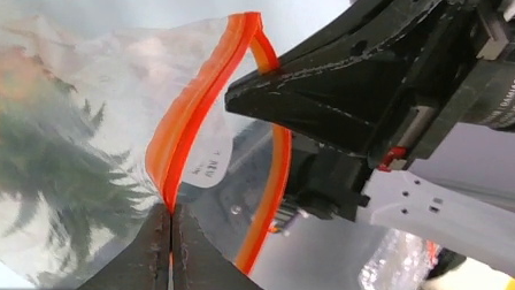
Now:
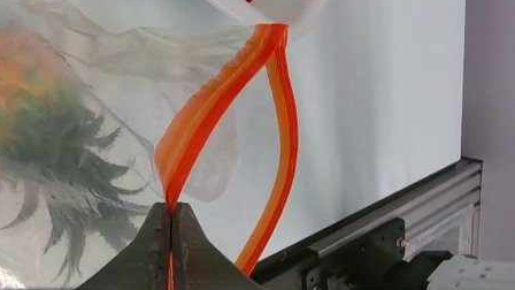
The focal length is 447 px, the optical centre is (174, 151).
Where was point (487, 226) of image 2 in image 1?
hidden
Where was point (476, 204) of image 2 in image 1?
hidden
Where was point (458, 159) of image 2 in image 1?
hidden
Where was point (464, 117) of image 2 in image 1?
out of view
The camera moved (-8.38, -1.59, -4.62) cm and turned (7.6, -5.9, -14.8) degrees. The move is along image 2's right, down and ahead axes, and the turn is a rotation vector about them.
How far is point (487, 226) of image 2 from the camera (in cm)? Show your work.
Match in image 1: hidden, so can't triangulate
Estimated depth: about 77.4 cm
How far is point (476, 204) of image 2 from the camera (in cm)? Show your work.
Match in image 1: hidden, so can't triangulate
Estimated depth: about 76.5 cm
